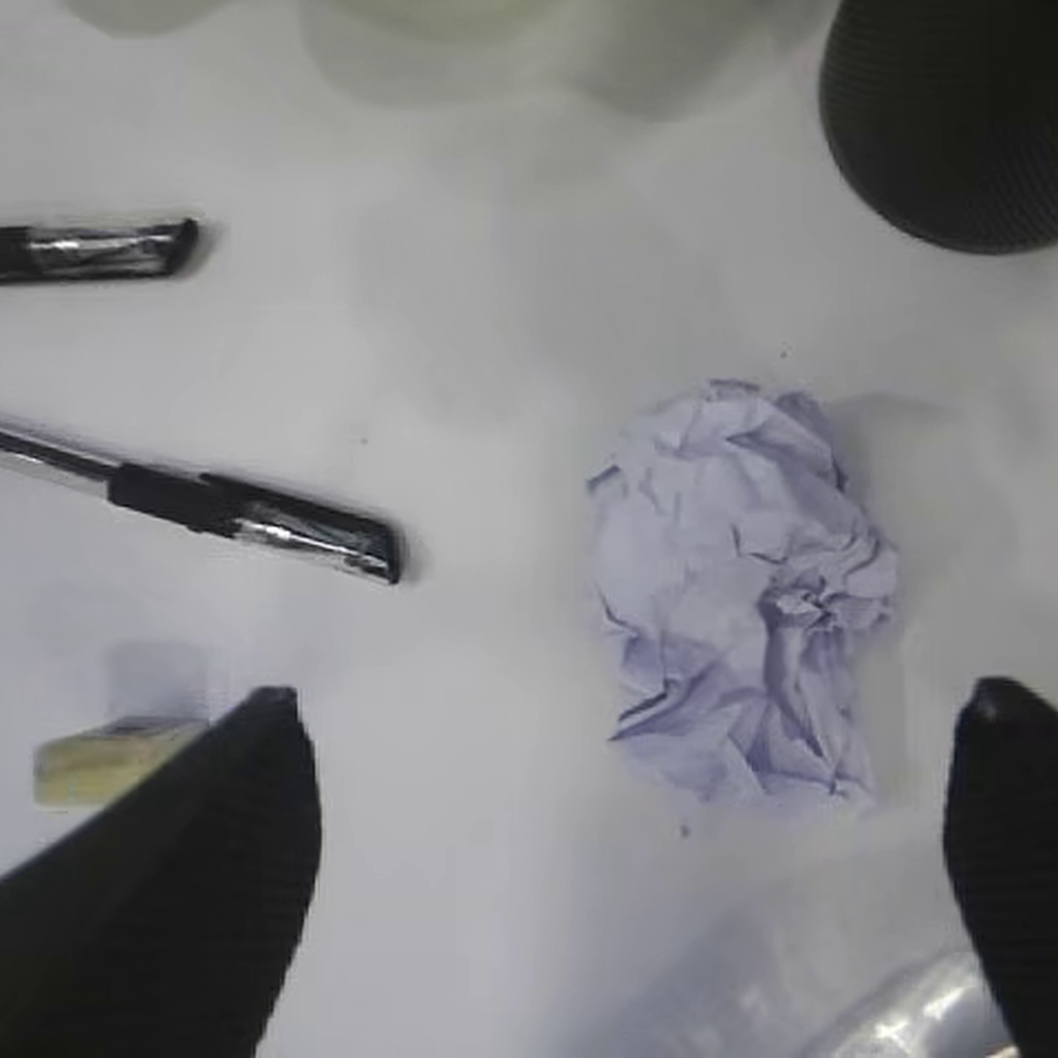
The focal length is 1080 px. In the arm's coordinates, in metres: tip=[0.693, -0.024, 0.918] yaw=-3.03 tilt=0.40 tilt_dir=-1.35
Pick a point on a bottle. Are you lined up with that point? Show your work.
Bottle: at (920, 1015)
Spot straight below the gripper: (639, 603)
Gap right in the picture: about 0.062 m
Gap up in the picture: about -0.095 m
Picture right, in the arm's axes = (cos(yaw), sin(yaw)) = (cos(-3.03), sin(-3.03)) = (-0.994, -0.111)
Picture up, in the arm's axes = (-sin(yaw), cos(yaw)) = (0.111, -0.994)
Move = gap right * picture right + gap up * picture up = 0.062 * (-0.994, -0.111) + (-0.095) * (0.111, -0.994) = (-0.072, 0.088) m
New position = tip + move = (0.693, -0.024) + (-0.072, 0.088) = (0.621, 0.064) m
Distance to move = sqrt((-0.072)^2 + 0.088^2) = 0.114 m
Lined up (within 0.02 m)? 0.114 >= 0.02, so no
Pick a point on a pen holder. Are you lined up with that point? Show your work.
Pen holder: at (1030, 122)
Spot straight below the gripper: (639, 603)
Gap right in the picture: about 0.067 m
Gap up in the picture: about 0.085 m
Picture right, in the arm's axes = (cos(yaw), sin(yaw)) = (cos(-3.03), sin(-3.03)) = (-0.994, -0.111)
Picture up, in the arm's axes = (-sin(yaw), cos(yaw)) = (0.111, -0.994)
Move = gap right * picture right + gap up * picture up = 0.067 * (-0.994, -0.111) + 0.085 * (0.111, -0.994) = (-0.057, -0.092) m
New position = tip + move = (0.693, -0.024) + (-0.057, -0.092) = (0.636, -0.116) m
Distance to move = sqrt((-0.057)^2 + (-0.092)^2) = 0.108 m
Lined up (within 0.02 m)? 0.108 >= 0.02, so no
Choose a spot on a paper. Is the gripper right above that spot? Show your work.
Paper: at (750, 596)
Spot straight below the gripper: (639, 603)
Gap right in the picture: about 0.021 m
Gap up in the picture: about 0.003 m
Picture right, in the arm's axes = (cos(yaw), sin(yaw)) = (cos(-3.03), sin(-3.03)) = (-0.994, -0.111)
Picture up, in the arm's axes = (-sin(yaw), cos(yaw)) = (0.111, -0.994)
Move = gap right * picture right + gap up * picture up = 0.021 * (-0.994, -0.111) + 0.003 * (0.111, -0.994) = (-0.021, -0.005) m
New position = tip + move = (0.693, -0.024) + (-0.021, -0.005) = (0.672, -0.029) m
Distance to move = sqrt((-0.021)^2 + (-0.005)^2) = 0.022 m
Lined up (within 0.02 m)? 0.022 >= 0.02, so no
